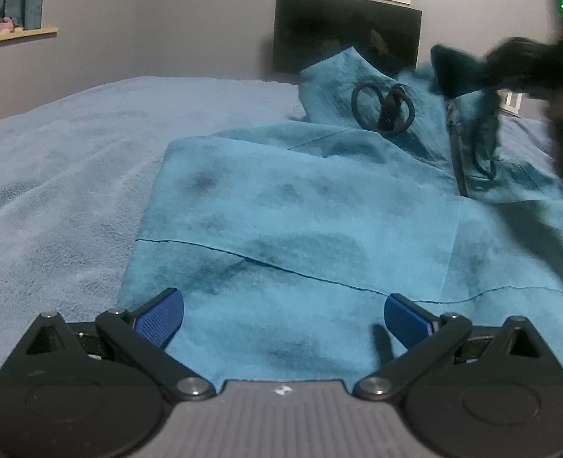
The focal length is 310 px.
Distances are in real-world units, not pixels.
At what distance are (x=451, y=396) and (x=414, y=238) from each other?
0.169m

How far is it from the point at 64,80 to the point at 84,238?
1.922m

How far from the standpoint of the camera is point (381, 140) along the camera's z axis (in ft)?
0.982

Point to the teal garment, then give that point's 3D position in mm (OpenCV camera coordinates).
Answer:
[296, 210], at (10, -12, 203)

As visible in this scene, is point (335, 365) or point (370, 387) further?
point (335, 365)

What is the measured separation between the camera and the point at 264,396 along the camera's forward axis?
5.8 centimetres

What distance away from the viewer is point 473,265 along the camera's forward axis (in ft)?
0.640

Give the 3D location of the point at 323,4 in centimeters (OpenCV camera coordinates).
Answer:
(24.2, -127.4, 141.5)

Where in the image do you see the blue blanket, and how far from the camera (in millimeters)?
[47,177], 237 millimeters

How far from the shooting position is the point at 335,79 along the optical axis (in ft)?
1.273

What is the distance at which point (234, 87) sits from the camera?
0.711 meters

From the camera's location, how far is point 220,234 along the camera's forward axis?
0.575 ft

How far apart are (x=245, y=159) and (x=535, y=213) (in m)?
0.307

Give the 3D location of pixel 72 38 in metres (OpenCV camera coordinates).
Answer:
(-1.285, -1.161, 1.308)

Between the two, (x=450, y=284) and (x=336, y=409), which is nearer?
(x=336, y=409)

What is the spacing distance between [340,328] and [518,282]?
0.507 feet

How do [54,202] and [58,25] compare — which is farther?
[58,25]

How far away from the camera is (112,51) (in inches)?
65.37

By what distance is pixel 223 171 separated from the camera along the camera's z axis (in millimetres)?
213
